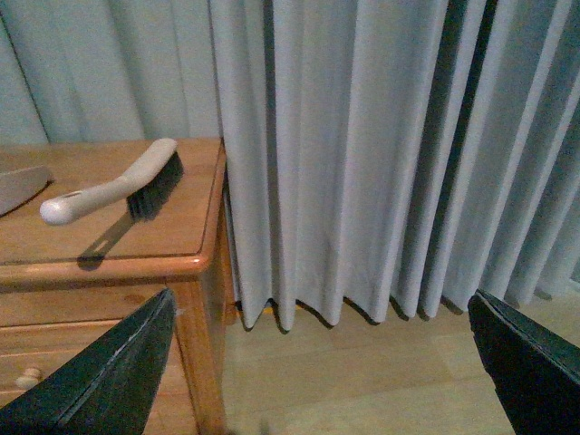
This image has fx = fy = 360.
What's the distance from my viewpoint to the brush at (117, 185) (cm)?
Relative to the camera, the brush at (117, 185) sits at a depth of 38.5 centimetres.
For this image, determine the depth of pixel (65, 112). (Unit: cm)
From where the picture was taken, pixel (65, 112) is about 69.5 centimetres away.
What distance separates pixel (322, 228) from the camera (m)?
Seen from the camera, pixel (322, 228) lies at a depth of 0.897 metres.
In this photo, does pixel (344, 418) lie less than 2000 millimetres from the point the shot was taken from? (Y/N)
Y
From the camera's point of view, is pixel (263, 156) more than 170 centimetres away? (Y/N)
N
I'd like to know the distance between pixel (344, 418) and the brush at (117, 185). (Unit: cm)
Going straight from pixel (344, 418) to the brush at (117, 185) covers 70.7 centimetres.
